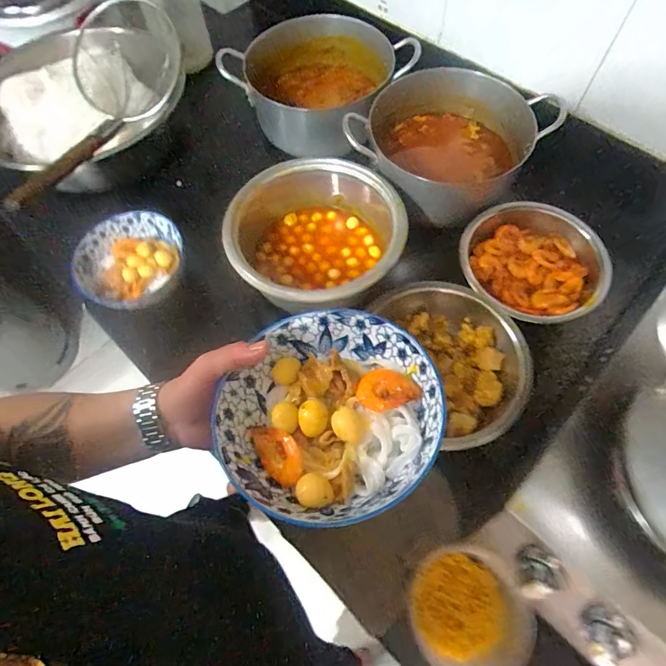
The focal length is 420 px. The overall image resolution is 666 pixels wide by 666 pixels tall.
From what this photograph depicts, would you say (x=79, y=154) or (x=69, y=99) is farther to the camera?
(x=69, y=99)

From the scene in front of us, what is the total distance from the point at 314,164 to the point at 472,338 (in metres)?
0.38

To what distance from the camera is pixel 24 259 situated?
1.10 meters

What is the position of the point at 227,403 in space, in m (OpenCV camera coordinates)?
(-0.086, 0.058, 0.343)

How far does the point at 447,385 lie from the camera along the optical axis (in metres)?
0.62

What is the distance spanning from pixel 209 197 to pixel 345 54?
0.40 metres

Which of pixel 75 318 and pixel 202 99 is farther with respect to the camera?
pixel 75 318

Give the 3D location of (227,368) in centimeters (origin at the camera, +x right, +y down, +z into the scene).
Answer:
(-8.5, 2.8, 34.0)

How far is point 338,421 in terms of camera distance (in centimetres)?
33.6

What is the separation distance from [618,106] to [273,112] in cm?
60.7

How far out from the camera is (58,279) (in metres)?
1.17

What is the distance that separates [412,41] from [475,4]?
11.24 inches

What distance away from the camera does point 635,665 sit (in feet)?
1.53

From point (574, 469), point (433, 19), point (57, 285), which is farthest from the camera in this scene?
point (57, 285)

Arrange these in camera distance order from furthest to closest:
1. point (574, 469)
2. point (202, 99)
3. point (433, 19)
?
point (433, 19)
point (202, 99)
point (574, 469)

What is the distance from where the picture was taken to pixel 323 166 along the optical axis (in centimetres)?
69.1

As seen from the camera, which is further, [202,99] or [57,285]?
[57,285]

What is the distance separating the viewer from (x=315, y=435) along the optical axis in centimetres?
34.2

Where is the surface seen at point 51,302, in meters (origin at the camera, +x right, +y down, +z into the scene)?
(-0.803, -0.088, 1.204)

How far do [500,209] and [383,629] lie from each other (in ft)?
2.08

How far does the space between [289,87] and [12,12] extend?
54.8 centimetres

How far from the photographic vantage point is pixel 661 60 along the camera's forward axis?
65.9 cm

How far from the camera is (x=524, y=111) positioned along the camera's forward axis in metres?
0.75
